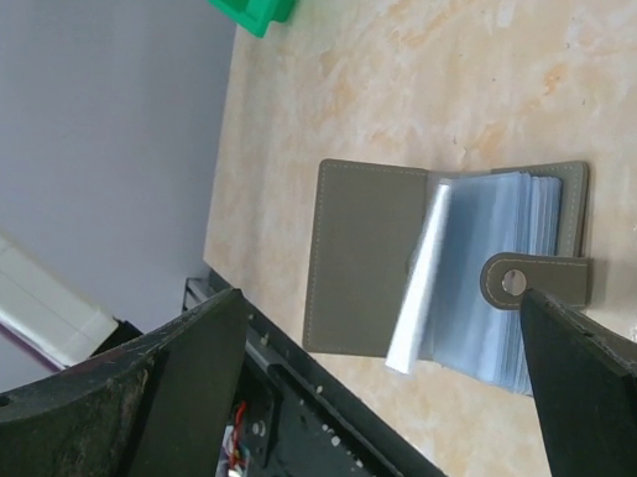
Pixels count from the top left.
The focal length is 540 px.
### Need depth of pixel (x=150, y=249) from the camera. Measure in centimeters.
Pixel (x=150, y=249) sits 81.3 centimeters from the camera.

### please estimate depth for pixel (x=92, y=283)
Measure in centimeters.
In this image, the depth of pixel (x=92, y=283) is roughly 79.1 centimeters.

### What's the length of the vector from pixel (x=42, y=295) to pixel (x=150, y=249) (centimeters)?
Pixel (x=42, y=295) and pixel (x=150, y=249) are 32.8 centimeters apart.

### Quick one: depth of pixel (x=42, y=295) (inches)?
The distance from the camera to pixel (x=42, y=295) is 19.2 inches.

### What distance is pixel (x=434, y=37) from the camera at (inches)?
Pixel (x=434, y=37) lies at roughly 12.7 inches from the camera.

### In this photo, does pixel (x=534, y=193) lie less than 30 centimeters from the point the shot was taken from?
yes

